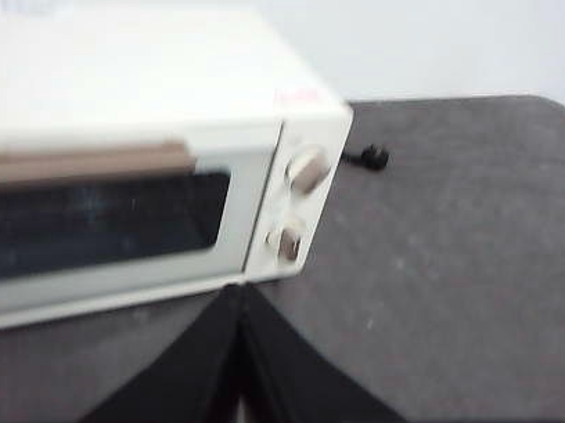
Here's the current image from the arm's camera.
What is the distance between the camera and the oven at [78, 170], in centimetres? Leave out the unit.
39
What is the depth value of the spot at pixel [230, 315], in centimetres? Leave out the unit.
11
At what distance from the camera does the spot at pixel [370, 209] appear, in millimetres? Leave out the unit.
767
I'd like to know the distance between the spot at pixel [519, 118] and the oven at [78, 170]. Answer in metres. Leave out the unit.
0.86
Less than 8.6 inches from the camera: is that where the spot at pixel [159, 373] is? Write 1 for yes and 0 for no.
1
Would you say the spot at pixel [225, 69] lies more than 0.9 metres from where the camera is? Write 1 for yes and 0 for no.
0
